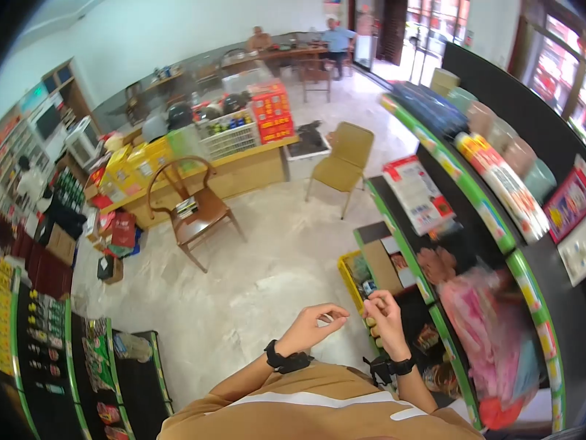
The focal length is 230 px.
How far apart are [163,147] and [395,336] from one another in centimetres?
173.3

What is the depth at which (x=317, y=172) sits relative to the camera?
1.795 meters

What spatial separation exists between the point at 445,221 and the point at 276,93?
4.497 feet

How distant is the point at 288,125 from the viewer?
161.4 centimetres

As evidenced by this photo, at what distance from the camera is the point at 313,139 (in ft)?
7.170

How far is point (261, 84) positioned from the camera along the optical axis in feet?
5.105

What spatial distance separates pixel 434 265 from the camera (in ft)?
2.159

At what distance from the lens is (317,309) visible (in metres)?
0.408

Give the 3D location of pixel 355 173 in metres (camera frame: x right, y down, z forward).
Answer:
(0.499, -0.372, 1.736)

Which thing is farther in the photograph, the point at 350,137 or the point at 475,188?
the point at 350,137

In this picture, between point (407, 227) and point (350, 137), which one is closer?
point (407, 227)

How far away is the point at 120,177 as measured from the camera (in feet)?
4.544

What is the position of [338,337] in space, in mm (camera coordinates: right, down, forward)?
(306, 823, 1398)

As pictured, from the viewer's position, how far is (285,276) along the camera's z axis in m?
1.644

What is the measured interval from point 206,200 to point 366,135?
1.370 meters

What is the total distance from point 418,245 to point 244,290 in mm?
1342

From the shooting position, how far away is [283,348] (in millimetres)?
387

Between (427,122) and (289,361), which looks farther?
(427,122)

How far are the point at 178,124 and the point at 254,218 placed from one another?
1002 mm

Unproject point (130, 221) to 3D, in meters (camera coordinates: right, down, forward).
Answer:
(-1.550, 0.008, 1.738)

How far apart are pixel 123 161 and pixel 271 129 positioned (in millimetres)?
1180

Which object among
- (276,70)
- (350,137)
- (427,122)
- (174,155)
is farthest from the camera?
(276,70)

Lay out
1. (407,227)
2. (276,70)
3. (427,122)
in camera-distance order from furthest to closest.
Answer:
(276,70), (407,227), (427,122)
